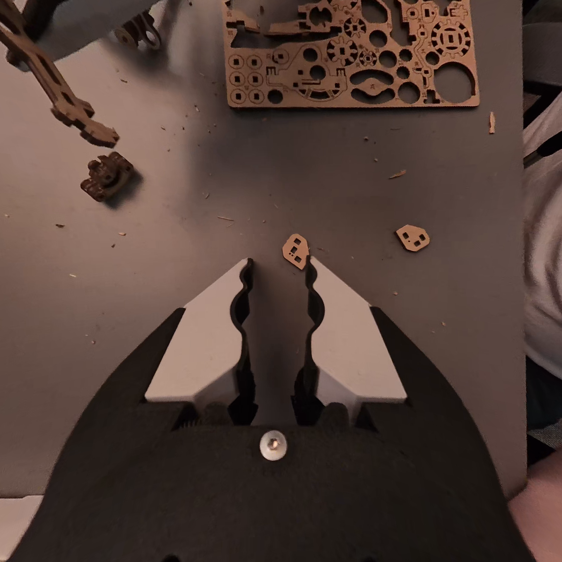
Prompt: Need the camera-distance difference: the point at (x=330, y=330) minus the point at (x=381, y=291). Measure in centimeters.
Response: -7.7cm

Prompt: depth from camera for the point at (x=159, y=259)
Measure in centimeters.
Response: 15.3cm

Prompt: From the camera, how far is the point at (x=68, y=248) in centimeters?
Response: 15.0cm

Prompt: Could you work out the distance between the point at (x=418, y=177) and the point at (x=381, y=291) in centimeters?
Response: 8.6cm

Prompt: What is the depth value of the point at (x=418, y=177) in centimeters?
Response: 16.8cm

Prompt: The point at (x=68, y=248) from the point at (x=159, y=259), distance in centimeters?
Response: 5.7cm

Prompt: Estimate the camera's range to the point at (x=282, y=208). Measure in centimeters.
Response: 16.1cm

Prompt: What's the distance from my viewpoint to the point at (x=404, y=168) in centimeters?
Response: 16.8cm

